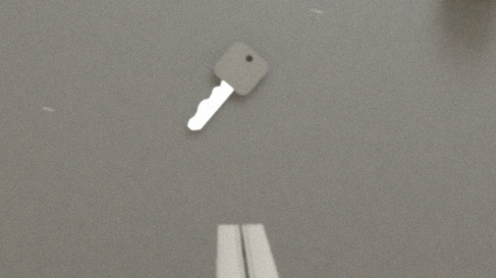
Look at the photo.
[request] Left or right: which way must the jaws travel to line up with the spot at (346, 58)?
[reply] The answer is right.
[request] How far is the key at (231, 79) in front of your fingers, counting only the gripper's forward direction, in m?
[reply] The key at (231, 79): 0.119 m.
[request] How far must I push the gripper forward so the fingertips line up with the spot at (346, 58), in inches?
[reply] Around 5.1 in forward.
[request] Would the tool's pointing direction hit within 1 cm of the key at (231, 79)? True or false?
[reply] False.
